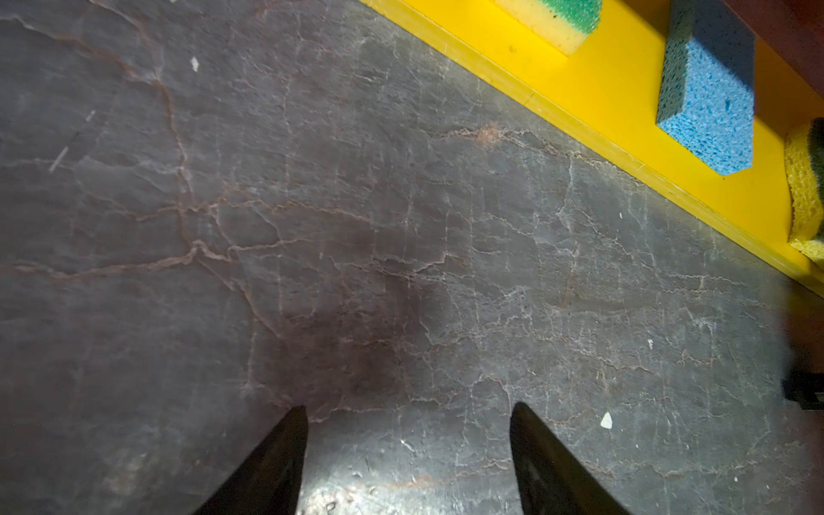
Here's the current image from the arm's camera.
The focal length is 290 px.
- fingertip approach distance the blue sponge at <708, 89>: 163 millimetres
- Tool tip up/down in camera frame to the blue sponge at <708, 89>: Up
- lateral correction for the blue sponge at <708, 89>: Right 210 millimetres
